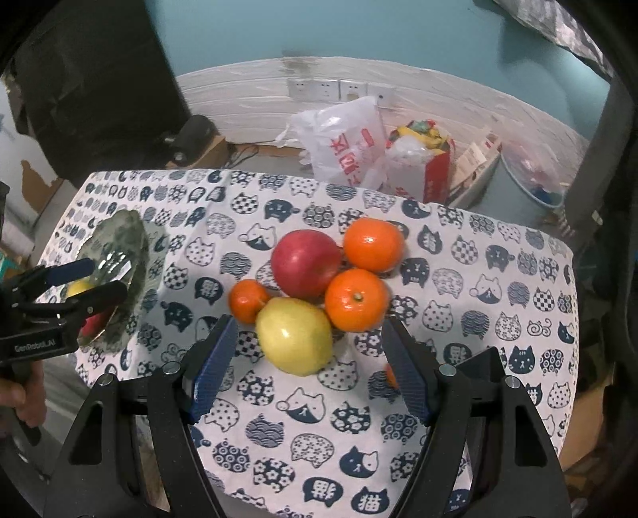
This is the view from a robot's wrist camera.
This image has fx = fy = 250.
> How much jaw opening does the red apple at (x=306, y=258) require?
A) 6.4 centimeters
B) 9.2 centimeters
A
